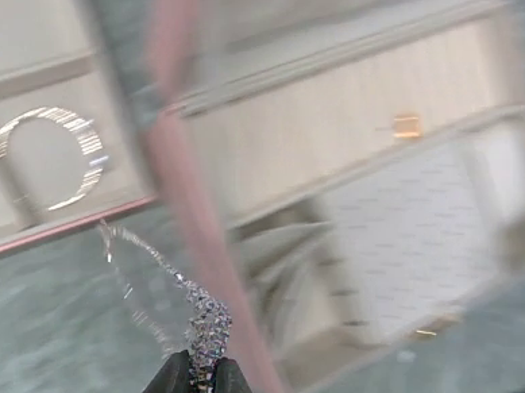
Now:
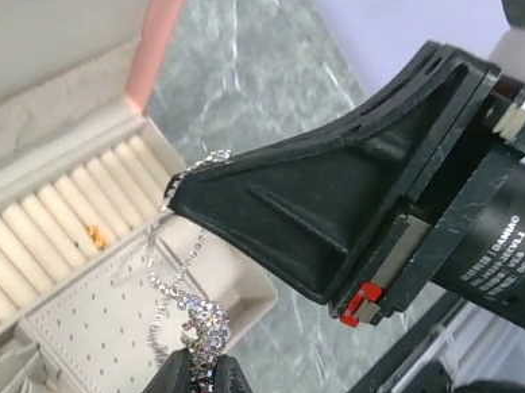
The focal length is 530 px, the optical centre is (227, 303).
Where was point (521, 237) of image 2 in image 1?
out of view
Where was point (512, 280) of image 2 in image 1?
out of view
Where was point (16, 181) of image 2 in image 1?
[360, 39]
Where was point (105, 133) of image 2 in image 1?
[456, 8]
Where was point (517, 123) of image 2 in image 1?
out of view
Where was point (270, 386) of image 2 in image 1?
[495, 338]
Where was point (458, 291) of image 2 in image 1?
out of view
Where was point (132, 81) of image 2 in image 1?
out of view
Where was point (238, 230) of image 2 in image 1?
moved
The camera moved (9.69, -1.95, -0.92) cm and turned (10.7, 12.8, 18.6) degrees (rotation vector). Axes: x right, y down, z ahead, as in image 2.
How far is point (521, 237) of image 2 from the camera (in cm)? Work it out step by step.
Same point in image 1: out of view, so can't triangulate
Depth by eye ~ 18.6 cm
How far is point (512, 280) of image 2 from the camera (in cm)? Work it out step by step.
Same point in image 1: out of view, so can't triangulate
Depth by eye ~ 19.4 cm
